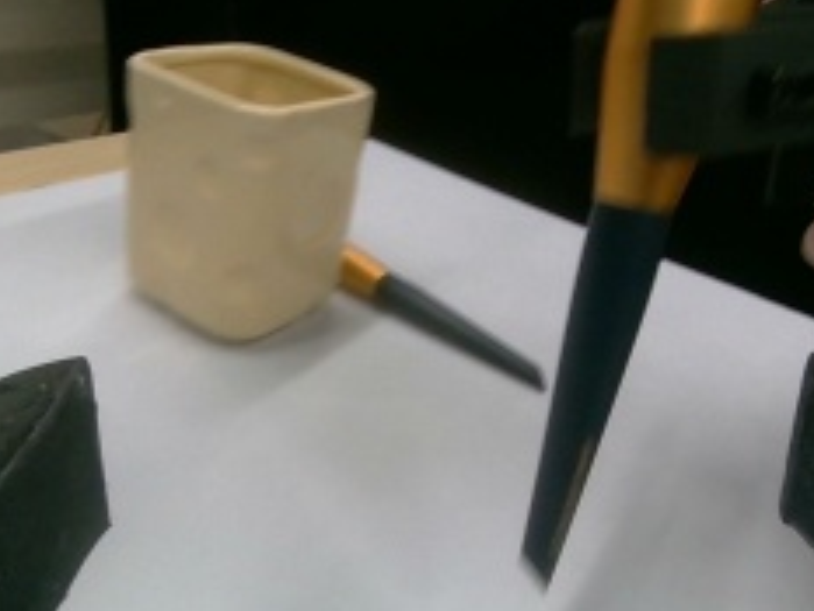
Input: Jaw opening for the cup? [centimetres] Number only.
Output: 9.5
Input: Quick question, how long is the cup? [centimetres] Number only.
Output: 13.5
Input: Along the viewing direction, how far away is the cup? [centimetres] Number only.
Output: 27.5
